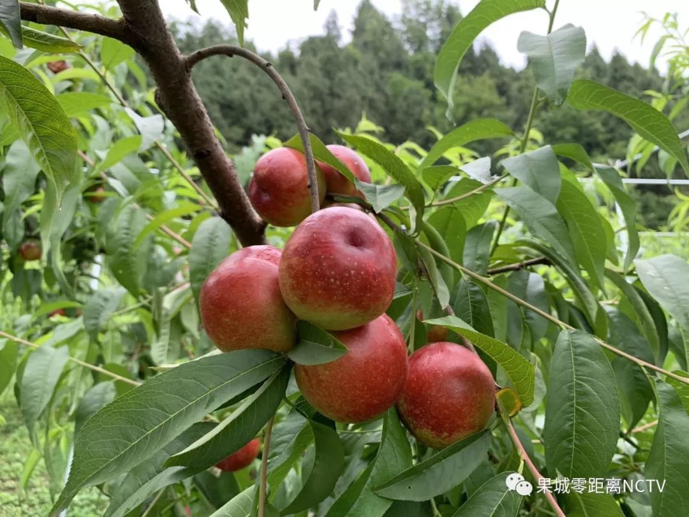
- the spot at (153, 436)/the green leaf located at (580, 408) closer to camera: the spot at (153, 436)
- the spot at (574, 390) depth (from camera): 48.6 cm
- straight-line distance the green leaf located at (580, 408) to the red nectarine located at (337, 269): 17.4 cm
